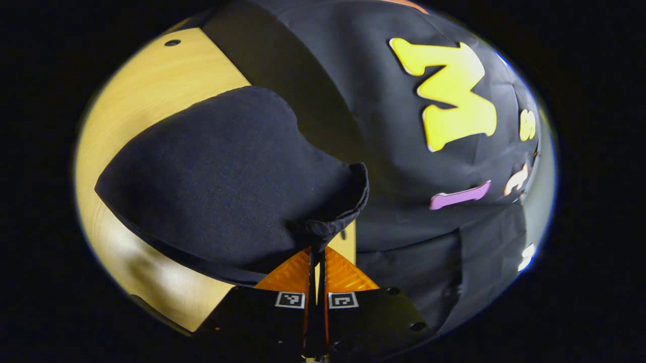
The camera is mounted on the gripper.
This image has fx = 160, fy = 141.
Of the surface at (408, 104) and the surface at (410, 85), nearest the camera position is the surface at (410, 85).
From the camera's viewpoint, the closer of the surface at (411, 184) and the surface at (297, 112) is the surface at (297, 112).
The real-world distance between the surface at (411, 184) and the surface at (410, 85) is approximately 35.8 cm.
Of the surface at (360, 76) and the surface at (406, 271), the camera is farther from the surface at (406, 271).
Relative to the camera, the surface at (276, 85) sits at a depth of 29.0 cm.
The surface at (297, 112) and the surface at (406, 271) sit about 101.1 cm from each other.
